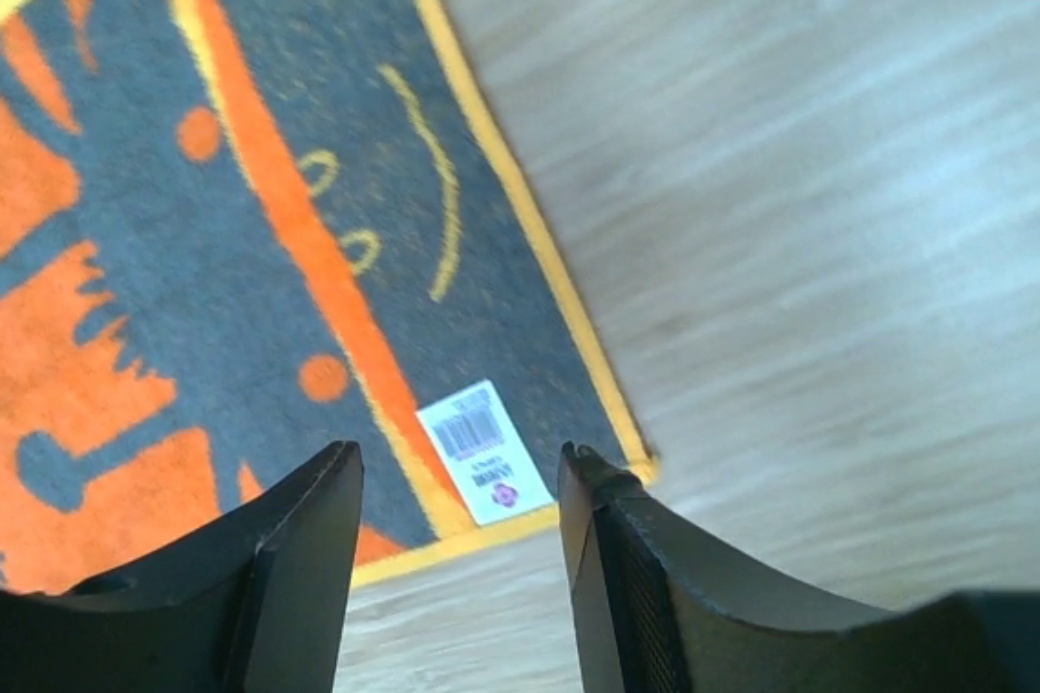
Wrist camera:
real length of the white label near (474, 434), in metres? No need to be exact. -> ~0.05m.
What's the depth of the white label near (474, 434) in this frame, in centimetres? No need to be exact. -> ~25cm.
